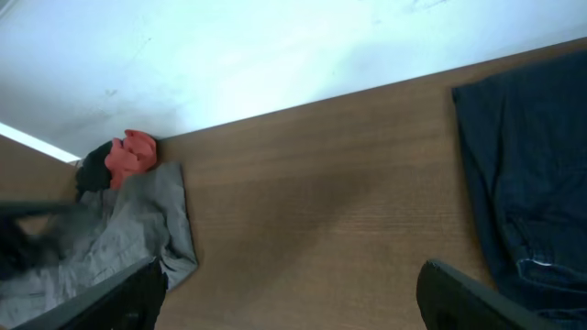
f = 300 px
In this photo, of the spot at <448, 113> and the spot at <44, 279>, the more distant one is the spot at <44, 279>.
The spot at <559, 302> sits 9 inches from the camera.
The z-distance from the camera to the spot at <233, 126> is 25 inches.
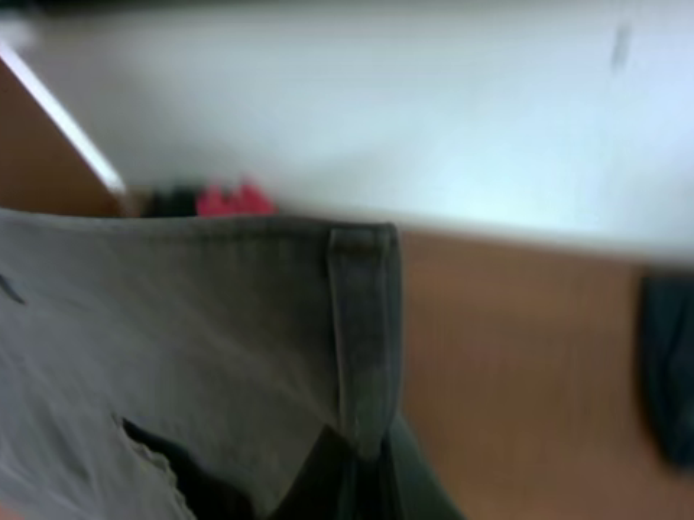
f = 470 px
In this photo, of the spot at <472, 142> and the spot at <652, 48>, the more distant one is the spot at <472, 142>.
The spot at <521, 477> sits 22 inches from the camera.
The z-distance from the camera to the spot at <680, 120> is 21 inches.
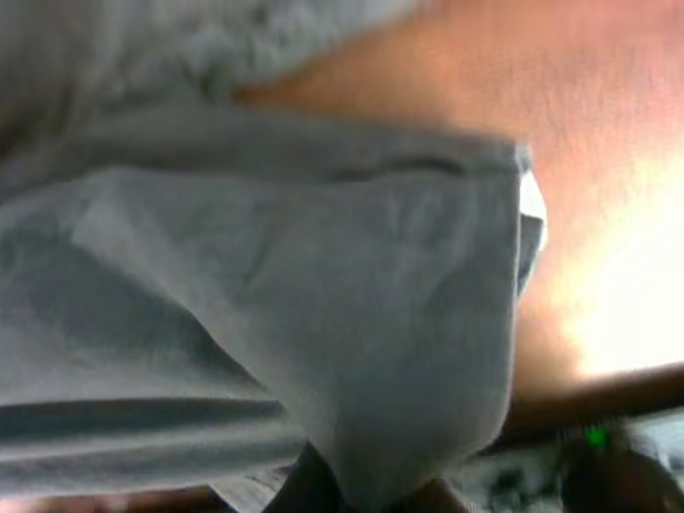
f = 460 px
The spot at <522, 311> sits 11 inches from the camera.
The z-distance from the camera to the spot at <586, 50> is 10 inches.
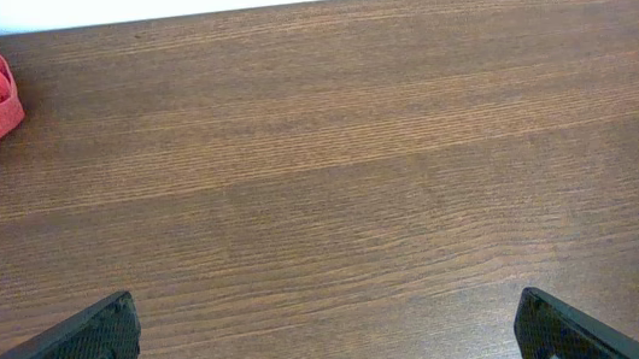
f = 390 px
The spot at <405, 255> sits 11 inches from the camera.
The z-distance from the camera to the spot at <432, 154> is 12 inches.
